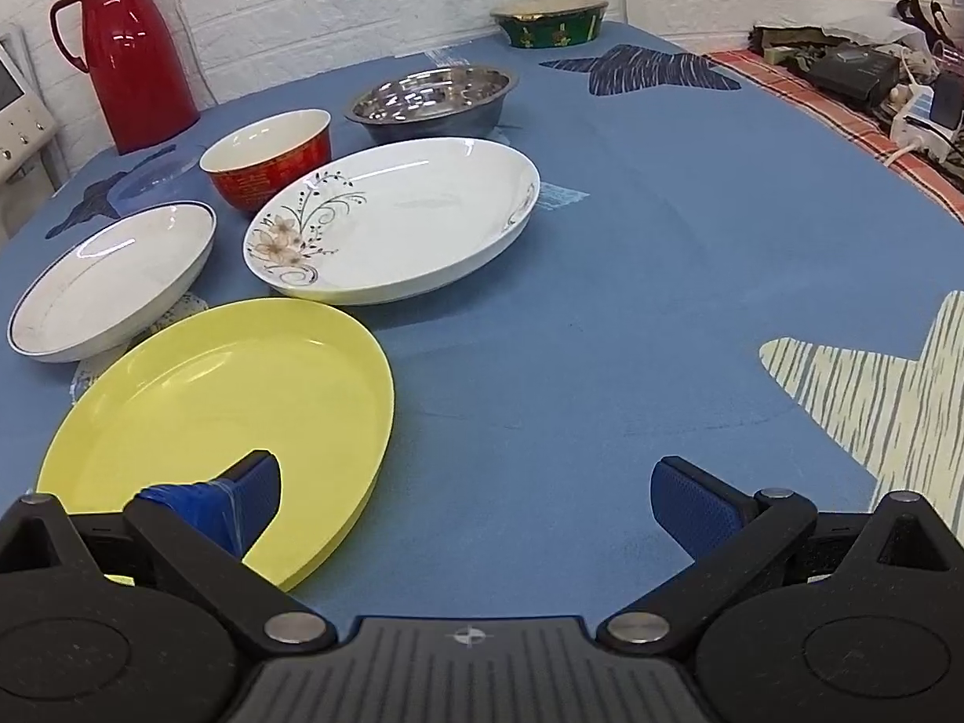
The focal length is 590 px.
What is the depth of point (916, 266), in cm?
25.8
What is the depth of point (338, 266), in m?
0.332
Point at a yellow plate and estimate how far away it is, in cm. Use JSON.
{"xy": [291, 378], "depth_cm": 26.8}
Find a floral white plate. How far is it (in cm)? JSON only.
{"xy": [391, 222], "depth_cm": 36.8}
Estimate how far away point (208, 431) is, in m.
0.250
